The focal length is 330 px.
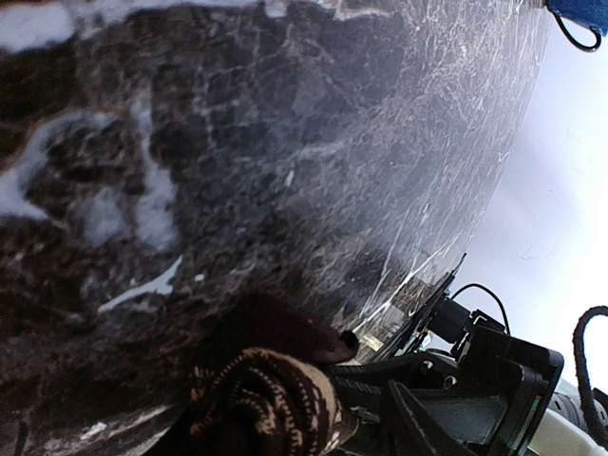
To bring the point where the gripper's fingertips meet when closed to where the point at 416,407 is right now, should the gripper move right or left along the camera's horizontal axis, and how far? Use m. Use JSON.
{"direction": "right", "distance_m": 0.028}

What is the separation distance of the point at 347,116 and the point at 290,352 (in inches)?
2.45

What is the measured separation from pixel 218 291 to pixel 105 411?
1.67 inches

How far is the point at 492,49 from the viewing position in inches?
5.65

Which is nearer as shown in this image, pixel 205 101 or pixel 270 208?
pixel 205 101

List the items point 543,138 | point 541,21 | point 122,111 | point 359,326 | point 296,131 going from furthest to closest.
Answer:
point 543,138 → point 541,21 → point 359,326 → point 296,131 → point 122,111

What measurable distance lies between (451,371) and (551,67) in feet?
2.11

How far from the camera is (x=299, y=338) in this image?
0.283 ft

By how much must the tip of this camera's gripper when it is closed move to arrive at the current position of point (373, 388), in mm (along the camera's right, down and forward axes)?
(26, 6, 17)

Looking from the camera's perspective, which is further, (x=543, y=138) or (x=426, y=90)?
(x=543, y=138)

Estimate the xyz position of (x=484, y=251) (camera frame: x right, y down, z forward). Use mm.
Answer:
(396, 46, 610)

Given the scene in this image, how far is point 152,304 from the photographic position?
0.190 feet

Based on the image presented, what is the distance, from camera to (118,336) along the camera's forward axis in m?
0.05

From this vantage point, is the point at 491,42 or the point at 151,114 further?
the point at 491,42

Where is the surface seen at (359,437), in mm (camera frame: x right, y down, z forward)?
(24, 80, 107)

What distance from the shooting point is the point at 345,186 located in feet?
0.30

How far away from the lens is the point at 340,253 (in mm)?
112

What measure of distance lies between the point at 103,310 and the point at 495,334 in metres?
0.15

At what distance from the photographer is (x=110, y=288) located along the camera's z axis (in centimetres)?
4.9

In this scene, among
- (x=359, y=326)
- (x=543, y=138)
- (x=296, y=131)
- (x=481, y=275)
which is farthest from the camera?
(x=481, y=275)

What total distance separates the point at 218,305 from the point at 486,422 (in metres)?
0.10

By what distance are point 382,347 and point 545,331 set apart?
491 millimetres

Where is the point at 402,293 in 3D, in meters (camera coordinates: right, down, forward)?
(0.085, 0.051, 0.248)

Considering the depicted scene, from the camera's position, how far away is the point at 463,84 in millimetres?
128

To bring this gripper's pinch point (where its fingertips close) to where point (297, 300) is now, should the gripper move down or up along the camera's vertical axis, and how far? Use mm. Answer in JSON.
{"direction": "up", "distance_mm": 28}

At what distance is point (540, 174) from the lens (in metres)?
0.50

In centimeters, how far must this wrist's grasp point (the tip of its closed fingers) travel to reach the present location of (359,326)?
10.7
